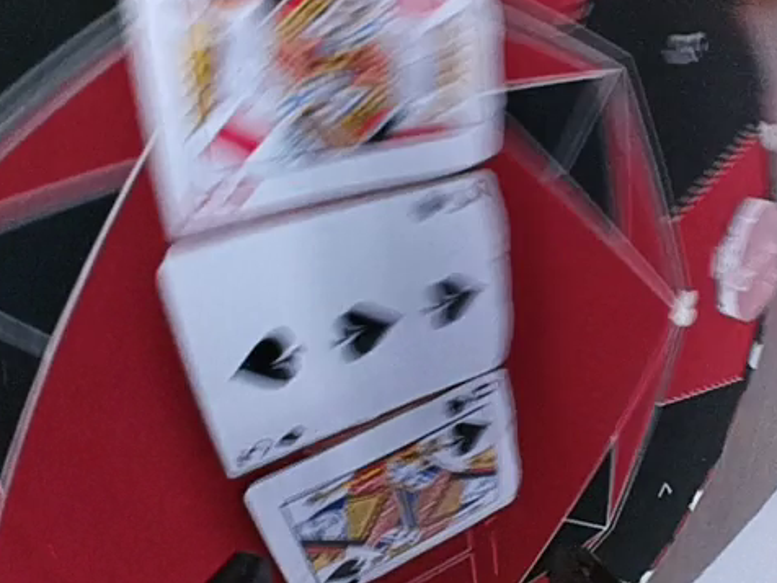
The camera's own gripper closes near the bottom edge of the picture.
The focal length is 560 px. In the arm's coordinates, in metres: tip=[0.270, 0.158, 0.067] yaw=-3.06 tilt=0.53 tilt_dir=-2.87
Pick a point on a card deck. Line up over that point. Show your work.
Card deck: pixel (351, 513)
Where the gripper would land: (301, 438)
Offset right in the image ~ 0.012 m
Offset up in the image ~ -0.031 m
Image right, in the arm's axes = (cos(yaw), sin(yaw)) = (cos(-3.06), sin(-3.06)) = (-0.997, -0.082)
Image up, in the arm's axes = (-sin(yaw), cos(yaw)) = (0.082, -0.997)
Move = offset right * image right + offset up * image up = 0.012 * (-0.997, -0.082) + (-0.031) * (0.082, -0.997) = (-0.015, 0.030) m
Target = tip + move = (0.270, 0.158) + (-0.015, 0.030) = (0.255, 0.188) m
Distance to move = sqrt((-0.015)**2 + 0.030**2) = 0.034 m
Lined up to begin with (within 0.02 m)? 0.034 >= 0.02, so no
